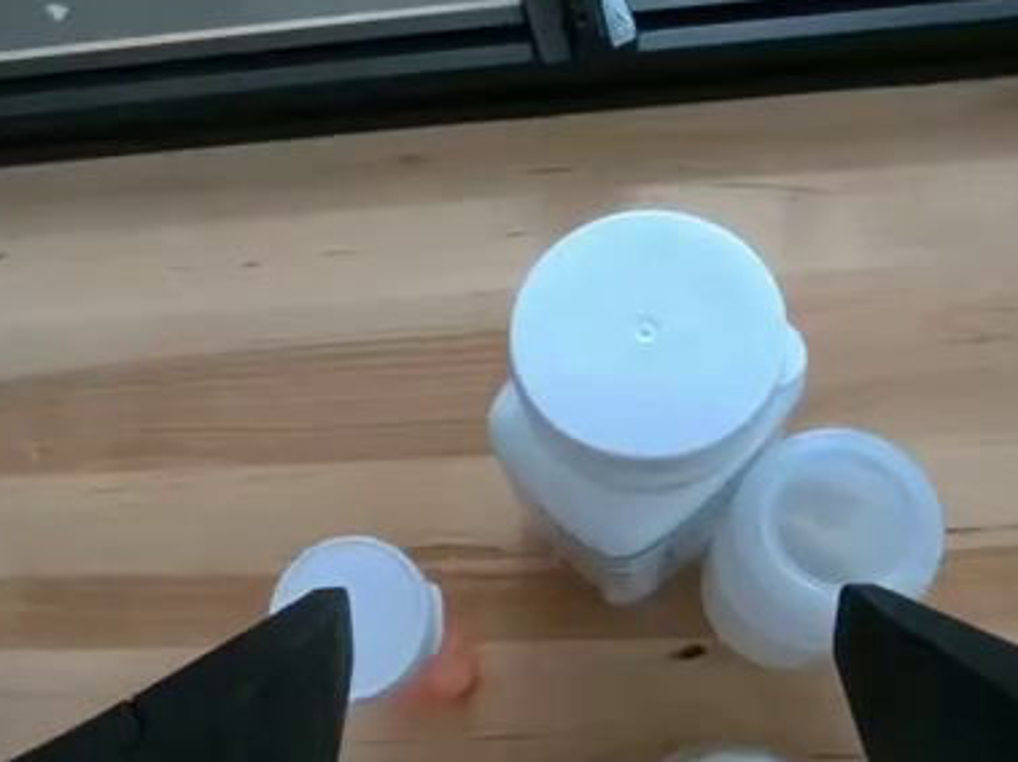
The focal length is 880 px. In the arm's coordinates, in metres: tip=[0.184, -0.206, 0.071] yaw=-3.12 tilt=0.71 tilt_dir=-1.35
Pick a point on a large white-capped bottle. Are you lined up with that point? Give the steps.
Large white-capped bottle: at (647, 362)
Spot straight below the gripper: (640, 684)
Offset right in the picture ≈ 0.006 m
Offset up in the picture ≈ 0.036 m
Picture right, in the arm's axes = (cos(yaw), sin(yaw)) = (cos(-3.12), sin(-3.12)) = (-1.000, -0.022)
Picture up, in the arm's axes = (-sin(yaw), cos(yaw)) = (0.022, -1.000)
Move = offset right × picture right + offset up × picture up = 0.006 × (-1.000, -0.022) + 0.036 × (0.022, -1.000) = (-0.005, -0.036) m
Goal = tip + move = (0.184, -0.206) + (-0.005, -0.036) = (0.179, -0.242) m
Length of the move = √((-0.005)² + (-0.036)²) = 0.036 m
Lined up (within 0.02 m)? 0.036 ≥ 0.02, so no
